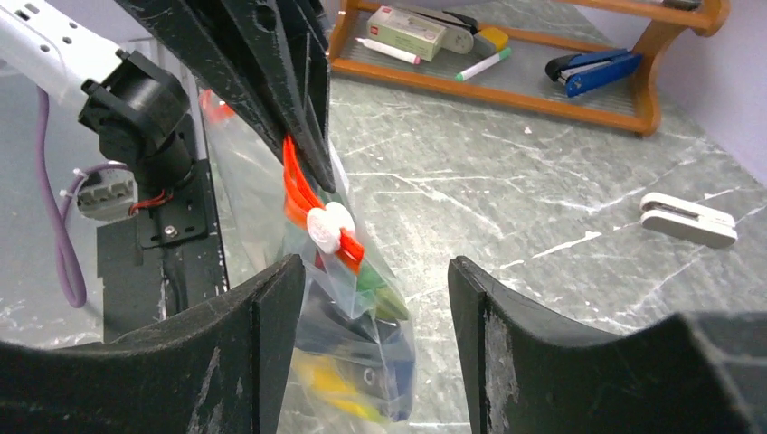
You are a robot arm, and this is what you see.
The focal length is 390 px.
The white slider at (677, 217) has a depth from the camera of 46.4 centimeters.
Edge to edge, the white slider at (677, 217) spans 4.4 centimeters.
